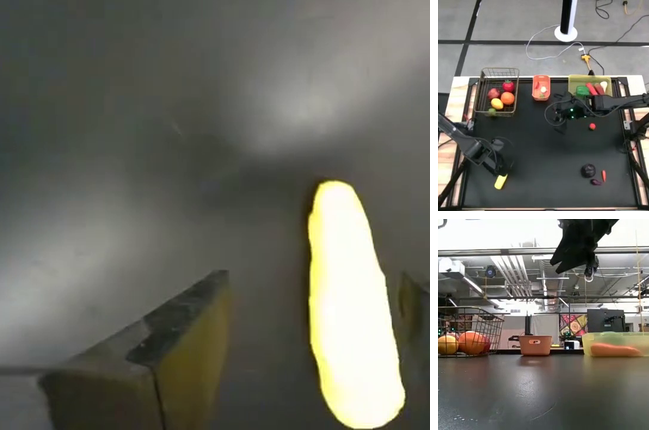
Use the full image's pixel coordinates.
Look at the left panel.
Compute the norm of the vector from the point at (142, 241) to the yellow corn at (351, 313). In m, please. Leave out the unit. 0.104
Give me the range from the camera to the point at (25, 140). In m, please. Leave out the unit. 0.180
The yellow corn at (351, 313) — depth in m? Leave out the unit. 0.168
The point at (367, 123) is how far from the point at (30, 140) in m? Leave out the unit. 0.150
How far is the point at (30, 140) from me, looking through this camera in m? Leave out the unit. 0.180
Which one is farther, camera-wise: the point at (367, 123) or the point at (65, 349)? point at (65, 349)
